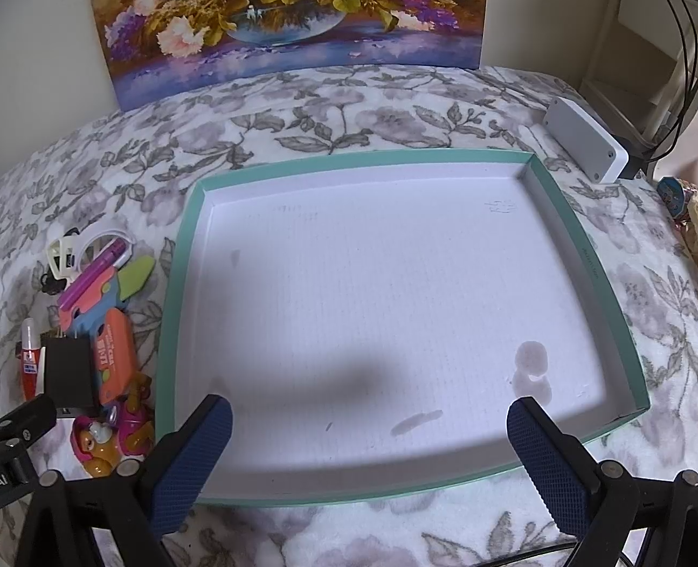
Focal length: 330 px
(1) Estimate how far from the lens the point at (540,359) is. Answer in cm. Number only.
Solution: 18.2
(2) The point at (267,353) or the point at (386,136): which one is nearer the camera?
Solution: point at (267,353)
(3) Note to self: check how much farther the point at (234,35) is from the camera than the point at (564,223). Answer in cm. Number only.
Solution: 13.5
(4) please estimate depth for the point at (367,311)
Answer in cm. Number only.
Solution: 20.6
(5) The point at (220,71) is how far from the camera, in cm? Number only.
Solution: 39.7
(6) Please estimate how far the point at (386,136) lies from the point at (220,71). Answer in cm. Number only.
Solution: 30.4
